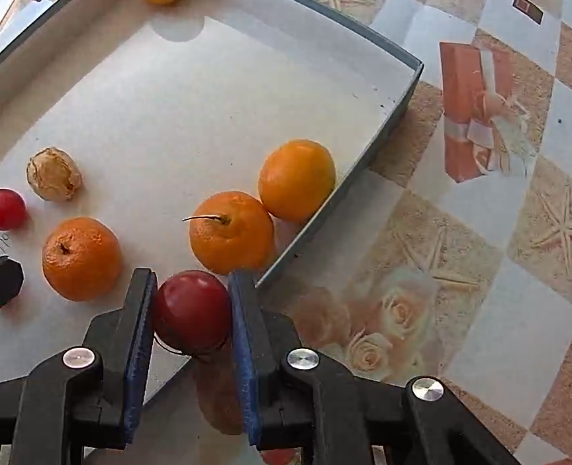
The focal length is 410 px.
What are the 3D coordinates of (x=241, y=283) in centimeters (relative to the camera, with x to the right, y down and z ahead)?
(-1.2, 1.4, 11.3)

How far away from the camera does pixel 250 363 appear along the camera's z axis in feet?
0.272

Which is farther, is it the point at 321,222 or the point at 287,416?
the point at 321,222

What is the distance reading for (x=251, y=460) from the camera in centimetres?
16.3

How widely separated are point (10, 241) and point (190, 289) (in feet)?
0.474

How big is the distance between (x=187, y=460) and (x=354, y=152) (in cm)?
16.6

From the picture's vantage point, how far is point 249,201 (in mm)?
167

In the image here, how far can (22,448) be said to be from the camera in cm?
4.9

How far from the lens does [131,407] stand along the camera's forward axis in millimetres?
71

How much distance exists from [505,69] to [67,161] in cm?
26.2

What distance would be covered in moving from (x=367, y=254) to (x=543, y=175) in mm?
116

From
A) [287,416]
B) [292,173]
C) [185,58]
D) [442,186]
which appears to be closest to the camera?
[287,416]

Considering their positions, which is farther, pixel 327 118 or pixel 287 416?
pixel 327 118

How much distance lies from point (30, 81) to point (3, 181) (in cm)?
7.4

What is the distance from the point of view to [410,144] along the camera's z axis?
20.3 cm

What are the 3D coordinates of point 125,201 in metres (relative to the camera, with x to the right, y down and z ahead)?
(-0.080, -0.015, 0.194)

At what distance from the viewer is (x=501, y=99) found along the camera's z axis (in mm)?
210

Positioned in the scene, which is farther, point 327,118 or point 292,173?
point 327,118

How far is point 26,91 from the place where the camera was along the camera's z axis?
8.42 inches

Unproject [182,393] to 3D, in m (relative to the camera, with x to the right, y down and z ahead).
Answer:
(-0.043, 0.074, 0.171)

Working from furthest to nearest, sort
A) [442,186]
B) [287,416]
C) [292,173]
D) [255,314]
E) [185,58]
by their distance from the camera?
1. [185,58]
2. [442,186]
3. [292,173]
4. [255,314]
5. [287,416]

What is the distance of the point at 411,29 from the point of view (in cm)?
22.4

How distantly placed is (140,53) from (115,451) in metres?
0.224
